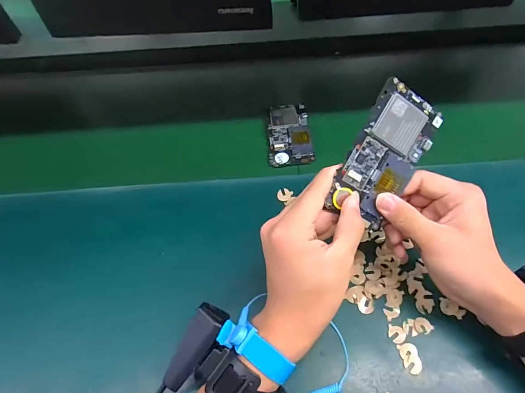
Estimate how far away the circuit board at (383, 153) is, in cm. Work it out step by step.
Edge pixels: (403, 82), (334, 212)
True span: about 13.3 cm
Span in the image = sqrt((403 - 334)^2 + (212 - 82)^2) = 147 px
Focal length: about 330 px
Depth = focal length * true span / span in the image = 330 * 13.3 / 147 = 29.9 cm
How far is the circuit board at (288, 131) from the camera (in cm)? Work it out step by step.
Edge pixels: (290, 104), (290, 166)
True span: about 9.4 cm
Span in the image = 166 - 104 = 62 px
Depth = focal length * true span / span in the image = 330 * 9.4 / 62 = 50.0 cm
